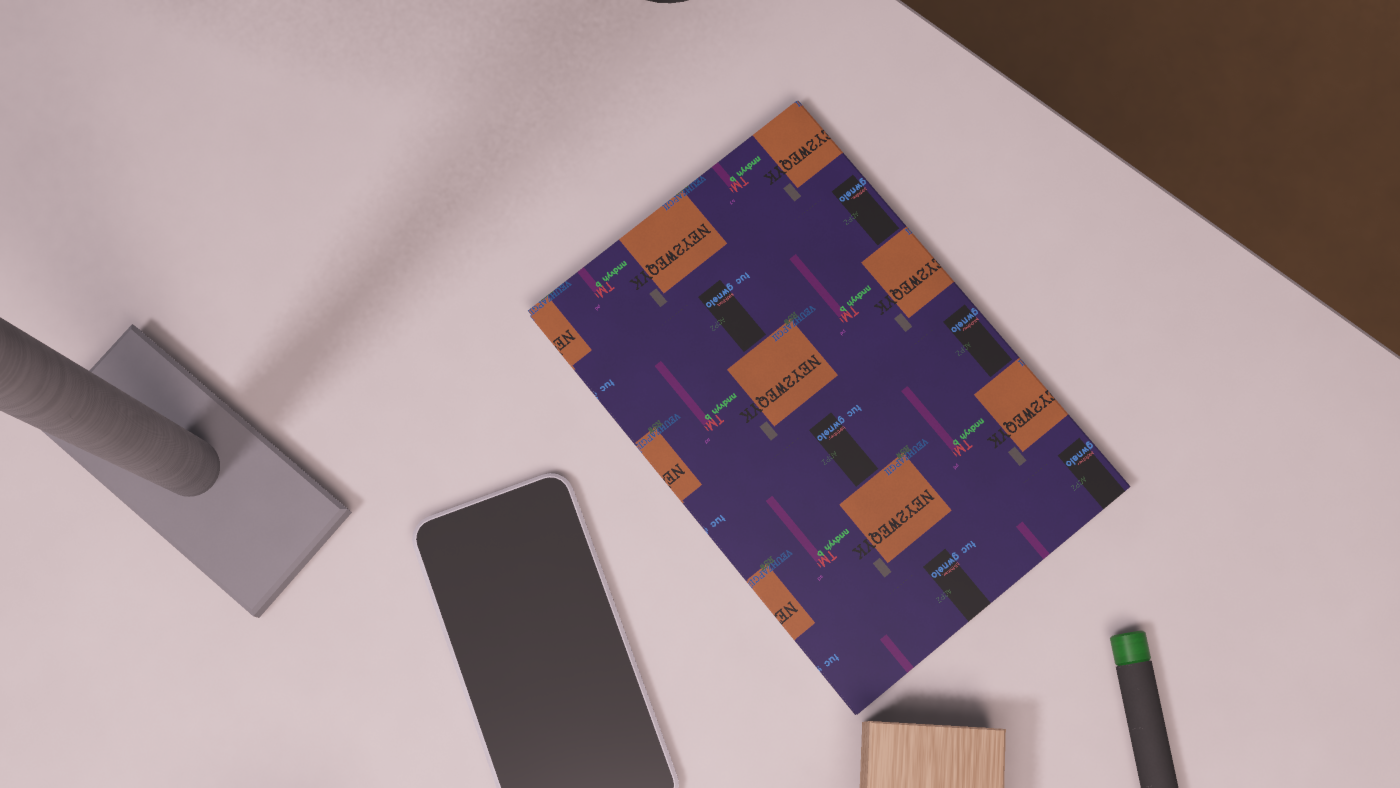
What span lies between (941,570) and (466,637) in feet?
0.671

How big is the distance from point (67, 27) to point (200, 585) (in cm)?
26.5

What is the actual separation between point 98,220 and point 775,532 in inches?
13.15

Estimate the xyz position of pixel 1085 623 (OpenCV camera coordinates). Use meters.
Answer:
(0.166, 0.099, 0.802)

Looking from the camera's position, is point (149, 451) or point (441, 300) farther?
point (441, 300)

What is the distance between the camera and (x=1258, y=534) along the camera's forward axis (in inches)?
31.84

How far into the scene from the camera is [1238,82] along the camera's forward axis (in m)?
1.807

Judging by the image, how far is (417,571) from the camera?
0.806 m

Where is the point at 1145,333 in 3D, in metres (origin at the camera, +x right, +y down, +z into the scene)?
(0.198, -0.027, 0.825)

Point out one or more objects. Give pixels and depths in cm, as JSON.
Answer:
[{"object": "book", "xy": [828, 405], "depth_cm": 80.8}]

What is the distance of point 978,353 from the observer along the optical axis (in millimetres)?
812

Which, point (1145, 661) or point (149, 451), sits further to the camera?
point (1145, 661)

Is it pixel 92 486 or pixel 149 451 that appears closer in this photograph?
pixel 149 451

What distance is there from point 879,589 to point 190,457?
0.956 ft

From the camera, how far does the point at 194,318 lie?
0.826m

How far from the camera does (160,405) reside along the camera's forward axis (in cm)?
80.4

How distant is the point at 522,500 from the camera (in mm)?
803

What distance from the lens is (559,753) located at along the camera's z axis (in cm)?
78.4
